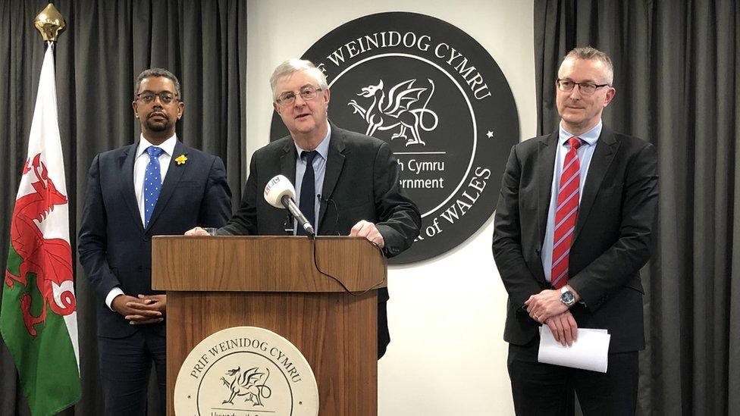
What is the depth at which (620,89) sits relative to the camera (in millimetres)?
3736

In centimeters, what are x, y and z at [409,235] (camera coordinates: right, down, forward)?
(11, 8, 223)

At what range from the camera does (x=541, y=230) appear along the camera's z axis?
254 cm

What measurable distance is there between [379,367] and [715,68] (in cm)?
221

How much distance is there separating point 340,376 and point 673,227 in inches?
92.3

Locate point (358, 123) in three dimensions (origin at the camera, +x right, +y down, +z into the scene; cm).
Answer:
(-6, -44, 402)

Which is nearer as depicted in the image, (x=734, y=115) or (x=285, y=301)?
(x=285, y=301)

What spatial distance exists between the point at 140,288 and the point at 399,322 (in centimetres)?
146

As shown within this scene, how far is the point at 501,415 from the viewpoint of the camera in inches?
153

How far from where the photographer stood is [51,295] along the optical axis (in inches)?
137

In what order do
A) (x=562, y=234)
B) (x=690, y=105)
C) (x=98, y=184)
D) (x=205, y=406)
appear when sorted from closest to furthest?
(x=205, y=406) → (x=562, y=234) → (x=98, y=184) → (x=690, y=105)

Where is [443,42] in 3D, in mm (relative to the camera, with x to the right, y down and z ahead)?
(376, -854, 3955)

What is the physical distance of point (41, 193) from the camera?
354 centimetres

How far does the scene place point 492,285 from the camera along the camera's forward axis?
3900 millimetres

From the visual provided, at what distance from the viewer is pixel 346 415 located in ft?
6.02

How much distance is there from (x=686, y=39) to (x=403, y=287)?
1839 mm

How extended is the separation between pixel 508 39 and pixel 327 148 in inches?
70.4

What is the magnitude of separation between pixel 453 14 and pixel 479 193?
0.94m

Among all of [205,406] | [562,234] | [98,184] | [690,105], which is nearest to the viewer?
[205,406]

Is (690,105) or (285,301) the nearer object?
(285,301)

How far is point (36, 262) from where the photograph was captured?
3514 millimetres

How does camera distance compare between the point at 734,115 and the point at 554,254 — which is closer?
the point at 554,254

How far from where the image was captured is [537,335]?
2.53 m
